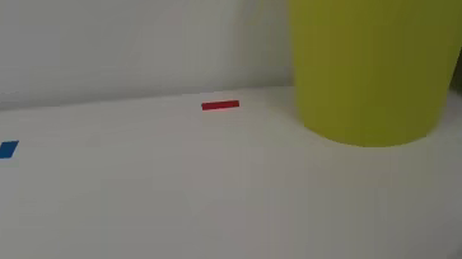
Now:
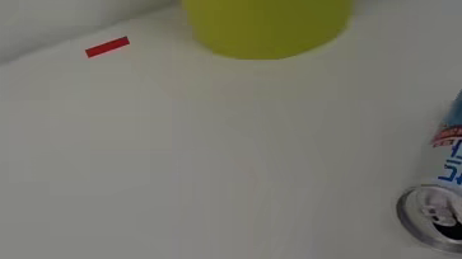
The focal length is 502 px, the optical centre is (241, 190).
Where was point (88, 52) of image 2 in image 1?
[203, 106]
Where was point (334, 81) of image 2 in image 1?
[405, 174]
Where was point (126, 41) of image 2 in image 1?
[237, 104]
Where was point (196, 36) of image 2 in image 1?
[297, 112]
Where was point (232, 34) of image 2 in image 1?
[328, 117]
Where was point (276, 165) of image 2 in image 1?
[338, 226]
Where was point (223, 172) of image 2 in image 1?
[291, 220]
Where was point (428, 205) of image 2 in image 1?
out of view
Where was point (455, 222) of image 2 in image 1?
out of view
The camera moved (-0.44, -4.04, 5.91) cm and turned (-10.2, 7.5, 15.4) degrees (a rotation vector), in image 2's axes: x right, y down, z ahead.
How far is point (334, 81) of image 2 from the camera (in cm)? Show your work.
In image 1: (405, 174)
Lens distortion: small
Corrected for the turn = (405, 174) rotated by (10.2, -7.5, -15.4) degrees = (317, 51)
Shift in y = 51 - 81 = -30 px
Pixels from centre = 51 - 190 = -139 px
Depth = (focal length * move down - pixels from centre * move ahead) / shift = (502 * (-4.04) - (-139) * 5.91) / (-30) = (-2028.08 - (-821.49)) / (-30) = -1206.59 / (-30) = 40.2 cm
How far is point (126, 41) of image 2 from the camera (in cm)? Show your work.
In image 1: (237, 104)
Lens distortion: small
Corrected for the turn = (237, 104) rotated by (10.2, -7.5, -15.4) degrees = (133, 21)
Shift in y = 21 - 41 = -20 px
Pixels from centre = 21 - 190 = -169 px
Depth = (focal length * move down - pixels from centre * move ahead) / shift = (502 * (-4.04) - (-169) * 5.91) / (-20) = (-2028.08 - (-998.79)) / (-20) = -1029.29 / (-20) = 51.5 cm
